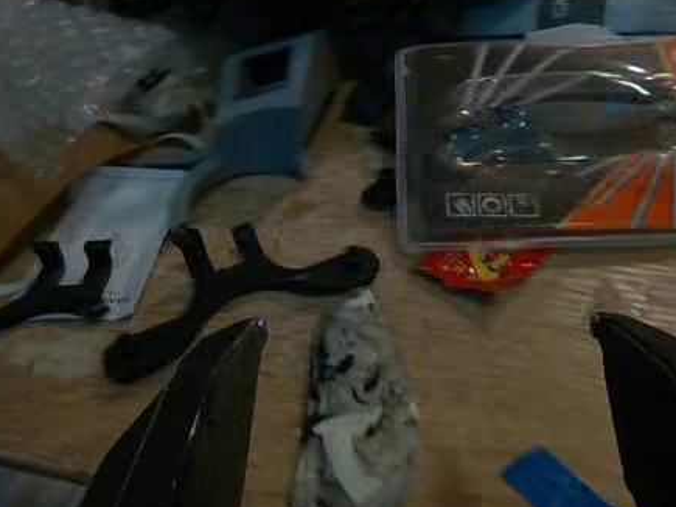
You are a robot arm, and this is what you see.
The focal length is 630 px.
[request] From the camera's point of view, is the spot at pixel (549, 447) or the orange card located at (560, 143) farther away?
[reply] the orange card located at (560, 143)
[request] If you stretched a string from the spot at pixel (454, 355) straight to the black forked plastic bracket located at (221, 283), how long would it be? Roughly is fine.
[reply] 8 cm
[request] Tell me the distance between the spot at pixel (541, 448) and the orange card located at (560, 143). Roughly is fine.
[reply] 12 cm
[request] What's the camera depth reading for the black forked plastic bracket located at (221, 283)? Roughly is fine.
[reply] 22 cm
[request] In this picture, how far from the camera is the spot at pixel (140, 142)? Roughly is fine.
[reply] 27 cm
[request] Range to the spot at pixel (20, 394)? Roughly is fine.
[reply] 19 cm
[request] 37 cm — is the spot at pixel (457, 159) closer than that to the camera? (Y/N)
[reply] Y
